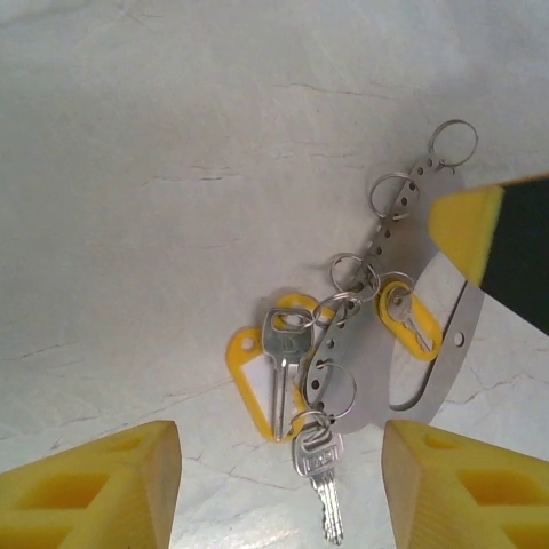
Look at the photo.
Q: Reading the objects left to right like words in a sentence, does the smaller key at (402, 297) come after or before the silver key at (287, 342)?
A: after
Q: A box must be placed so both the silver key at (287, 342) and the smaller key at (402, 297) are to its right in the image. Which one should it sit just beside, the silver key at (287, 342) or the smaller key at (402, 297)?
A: the silver key
